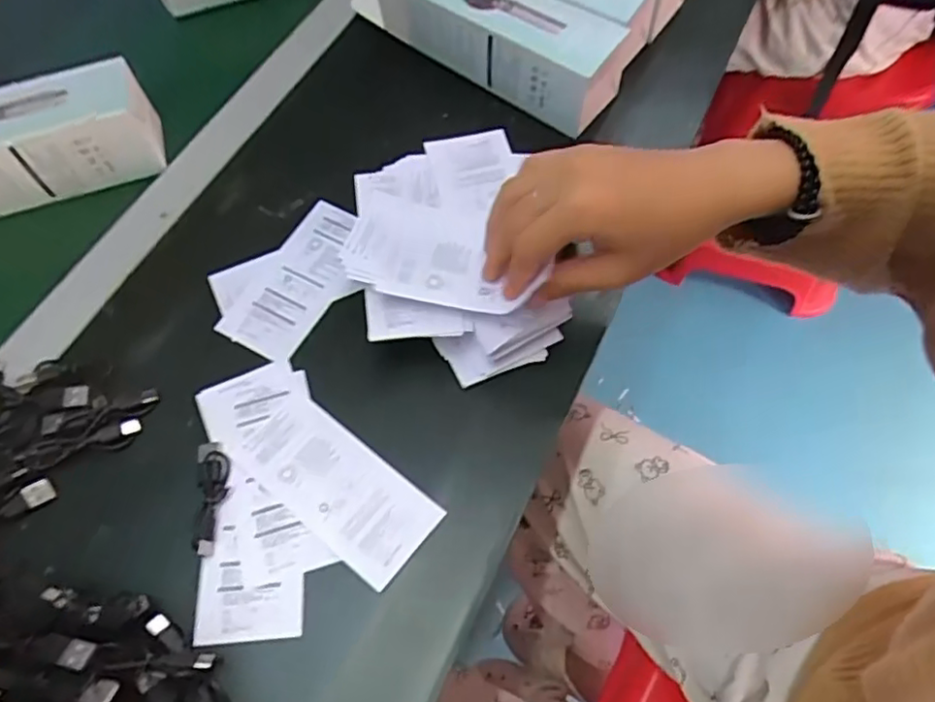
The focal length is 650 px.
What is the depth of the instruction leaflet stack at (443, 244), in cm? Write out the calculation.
Opposite edges: (428, 141), (500, 374)
Physical size ≈ 15.4 cm
Apparent size = √((500 - 428)² + (374 - 141)²) = 244 px
Depth = focal length · physical size / apparent size = 650 · 15.4 / 244 = 41.0 cm
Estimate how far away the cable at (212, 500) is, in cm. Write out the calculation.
Opposite edges: (215, 442), (208, 556)
Physical size ≈ 6.3 cm
Apparent size = √((215 - 208)² + (556 - 442)²) = 114 px
Depth = focal length · physical size / apparent size = 650 · 6.3 / 114 = 35.9 cm
